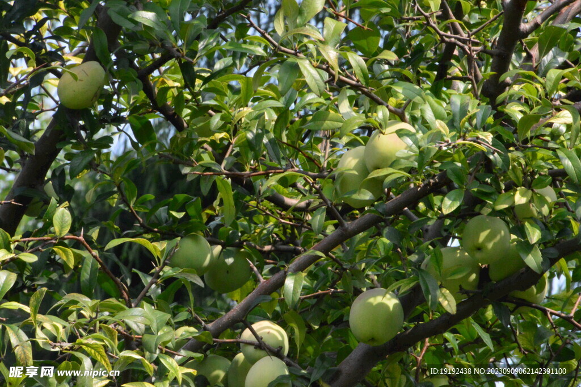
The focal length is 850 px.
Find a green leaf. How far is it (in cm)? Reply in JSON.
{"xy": [136, 240], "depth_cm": 114.4}
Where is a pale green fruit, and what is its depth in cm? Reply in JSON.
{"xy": [357, 179], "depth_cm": 120.0}
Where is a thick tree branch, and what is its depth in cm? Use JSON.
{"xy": [320, 248], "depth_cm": 124.8}
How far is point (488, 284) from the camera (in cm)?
120.4
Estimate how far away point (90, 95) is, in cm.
130.1
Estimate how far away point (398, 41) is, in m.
1.590
